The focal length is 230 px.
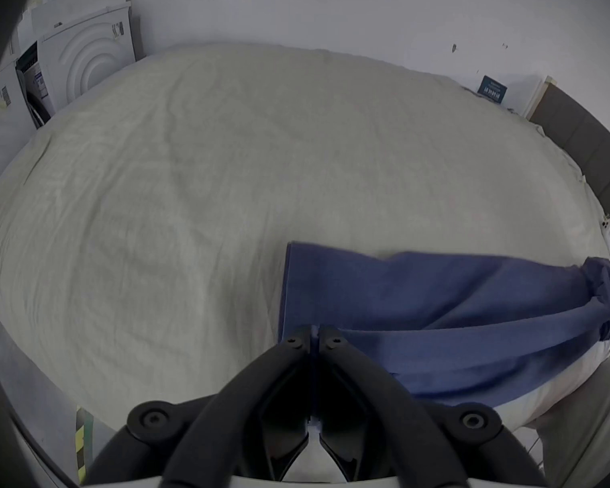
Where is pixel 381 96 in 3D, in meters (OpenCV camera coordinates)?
(0.167, -0.322, 0.410)

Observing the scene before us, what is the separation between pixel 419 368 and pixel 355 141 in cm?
28.8

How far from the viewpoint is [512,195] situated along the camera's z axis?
292mm

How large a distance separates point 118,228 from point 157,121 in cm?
22.3

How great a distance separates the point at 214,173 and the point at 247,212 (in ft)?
0.241

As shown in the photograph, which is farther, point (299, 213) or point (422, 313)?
point (299, 213)

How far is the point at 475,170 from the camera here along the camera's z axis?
306 mm

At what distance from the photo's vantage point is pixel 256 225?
0.691ft

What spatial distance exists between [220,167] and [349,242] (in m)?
0.171

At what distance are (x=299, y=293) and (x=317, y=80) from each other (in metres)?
0.475

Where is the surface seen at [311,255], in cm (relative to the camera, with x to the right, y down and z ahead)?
(0.5, 0.9, 19.0)

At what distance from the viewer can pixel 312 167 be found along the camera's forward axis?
0.260 meters

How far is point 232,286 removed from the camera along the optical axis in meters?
0.178

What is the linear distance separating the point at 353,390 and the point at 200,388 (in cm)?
12.8

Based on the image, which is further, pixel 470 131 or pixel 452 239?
pixel 470 131

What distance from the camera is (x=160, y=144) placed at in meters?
0.264

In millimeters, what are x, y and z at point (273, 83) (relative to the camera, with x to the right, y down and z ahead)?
(-69, -333, 393)

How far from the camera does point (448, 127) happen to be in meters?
0.380

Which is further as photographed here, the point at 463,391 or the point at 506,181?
the point at 506,181

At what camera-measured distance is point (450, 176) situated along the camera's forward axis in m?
0.286

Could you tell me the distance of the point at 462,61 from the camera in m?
0.665

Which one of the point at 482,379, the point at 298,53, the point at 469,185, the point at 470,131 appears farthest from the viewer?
the point at 298,53

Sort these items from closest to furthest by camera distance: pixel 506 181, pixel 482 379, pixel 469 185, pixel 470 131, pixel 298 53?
pixel 482 379 < pixel 469 185 < pixel 506 181 < pixel 470 131 < pixel 298 53
